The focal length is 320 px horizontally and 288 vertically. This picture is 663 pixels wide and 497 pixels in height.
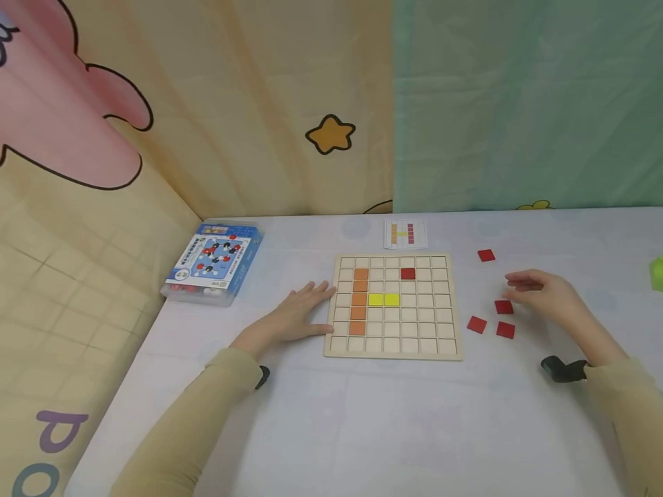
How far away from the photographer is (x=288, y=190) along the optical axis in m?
0.690

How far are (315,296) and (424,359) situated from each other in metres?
0.213

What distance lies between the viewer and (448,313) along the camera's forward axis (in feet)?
1.753

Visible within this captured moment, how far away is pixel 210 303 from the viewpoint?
2.023 feet

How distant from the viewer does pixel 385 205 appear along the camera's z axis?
0.716 metres

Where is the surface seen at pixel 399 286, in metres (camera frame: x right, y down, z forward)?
(0.125, 0.077, 0.584)

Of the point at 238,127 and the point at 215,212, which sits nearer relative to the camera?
the point at 238,127

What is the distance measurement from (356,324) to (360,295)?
0.195 feet

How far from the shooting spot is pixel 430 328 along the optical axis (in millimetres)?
525

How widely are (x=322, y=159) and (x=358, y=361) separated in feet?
1.321

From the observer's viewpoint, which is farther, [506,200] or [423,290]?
[506,200]

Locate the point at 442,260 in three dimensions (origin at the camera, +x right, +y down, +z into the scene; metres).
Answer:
(0.212, 0.026, 0.598)

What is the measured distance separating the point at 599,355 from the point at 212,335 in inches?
22.51

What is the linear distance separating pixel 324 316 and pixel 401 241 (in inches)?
8.98

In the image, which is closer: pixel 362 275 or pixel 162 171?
pixel 362 275

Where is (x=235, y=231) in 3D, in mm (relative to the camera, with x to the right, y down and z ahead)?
(-198, -39, 688)

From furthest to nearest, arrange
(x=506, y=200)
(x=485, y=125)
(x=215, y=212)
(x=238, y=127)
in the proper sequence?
(x=215, y=212) > (x=506, y=200) > (x=238, y=127) > (x=485, y=125)

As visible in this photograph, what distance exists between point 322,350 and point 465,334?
23.6 centimetres

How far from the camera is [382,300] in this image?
569 mm

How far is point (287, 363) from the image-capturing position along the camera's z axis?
0.526 metres

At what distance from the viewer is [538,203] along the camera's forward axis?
24.94 inches

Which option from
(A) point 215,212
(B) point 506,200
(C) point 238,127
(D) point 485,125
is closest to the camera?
(D) point 485,125

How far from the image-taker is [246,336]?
46.4 centimetres
